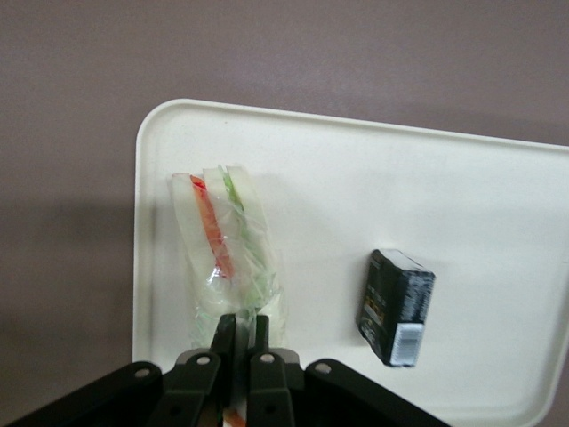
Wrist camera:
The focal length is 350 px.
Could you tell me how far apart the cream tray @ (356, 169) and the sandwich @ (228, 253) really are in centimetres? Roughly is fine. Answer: 13
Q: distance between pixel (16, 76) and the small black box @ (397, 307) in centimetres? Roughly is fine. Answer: 30
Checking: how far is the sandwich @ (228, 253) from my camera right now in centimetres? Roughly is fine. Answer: 18
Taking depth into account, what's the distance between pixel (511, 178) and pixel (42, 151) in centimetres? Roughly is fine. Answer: 36
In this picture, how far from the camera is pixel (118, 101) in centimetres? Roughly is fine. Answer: 24
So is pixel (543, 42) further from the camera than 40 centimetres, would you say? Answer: no
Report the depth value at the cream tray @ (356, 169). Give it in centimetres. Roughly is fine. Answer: 27
